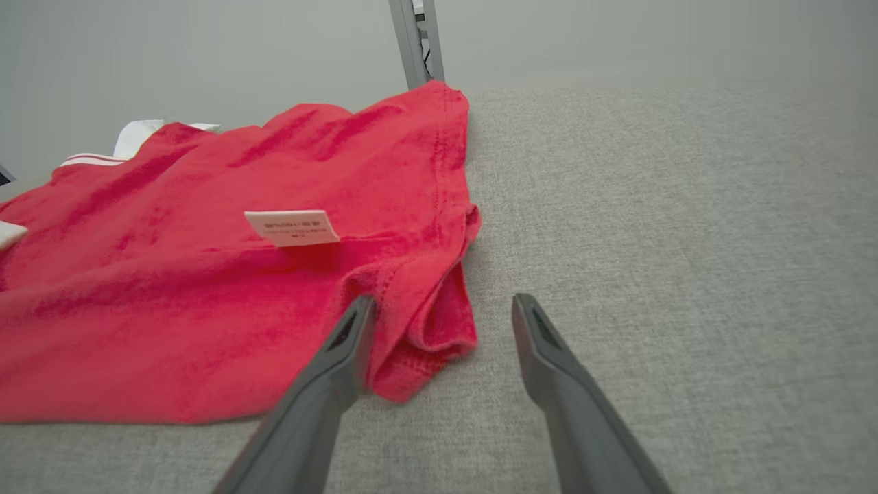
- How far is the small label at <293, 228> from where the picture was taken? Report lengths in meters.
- 0.13 meters.
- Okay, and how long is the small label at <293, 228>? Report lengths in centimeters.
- 3 centimeters.
